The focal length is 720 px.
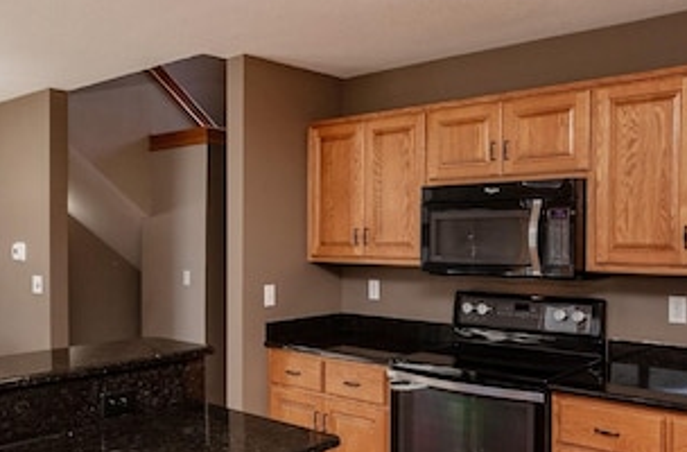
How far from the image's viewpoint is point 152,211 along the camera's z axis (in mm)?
4985

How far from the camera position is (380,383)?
10.9 feet

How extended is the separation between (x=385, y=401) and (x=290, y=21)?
1751 millimetres

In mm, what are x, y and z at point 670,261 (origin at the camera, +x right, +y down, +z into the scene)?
(1265, 145, 2847)

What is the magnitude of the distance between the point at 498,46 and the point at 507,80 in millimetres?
173

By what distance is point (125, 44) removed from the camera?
3.57 metres

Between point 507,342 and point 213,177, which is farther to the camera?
point 213,177

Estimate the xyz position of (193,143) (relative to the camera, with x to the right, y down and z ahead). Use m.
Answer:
(-0.98, -0.52, 4.71)

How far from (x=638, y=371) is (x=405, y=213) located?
1.30 meters

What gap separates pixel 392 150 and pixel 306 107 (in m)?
0.64

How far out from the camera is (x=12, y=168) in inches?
189

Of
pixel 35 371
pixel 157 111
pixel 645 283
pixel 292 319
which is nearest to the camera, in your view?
pixel 35 371

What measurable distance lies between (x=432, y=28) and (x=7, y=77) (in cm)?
250

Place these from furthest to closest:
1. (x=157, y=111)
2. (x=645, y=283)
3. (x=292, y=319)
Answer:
(x=157, y=111)
(x=292, y=319)
(x=645, y=283)

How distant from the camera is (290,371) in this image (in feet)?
12.0

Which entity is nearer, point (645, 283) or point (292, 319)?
point (645, 283)

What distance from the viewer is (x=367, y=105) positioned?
4243mm

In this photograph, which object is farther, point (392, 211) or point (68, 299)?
point (68, 299)

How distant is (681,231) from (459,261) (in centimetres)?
93

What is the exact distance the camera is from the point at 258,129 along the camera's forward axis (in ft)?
12.3

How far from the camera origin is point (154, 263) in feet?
16.2

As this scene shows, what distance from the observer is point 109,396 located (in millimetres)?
2030

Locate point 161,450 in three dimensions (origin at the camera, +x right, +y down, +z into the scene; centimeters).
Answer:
(-46, 57, 177)
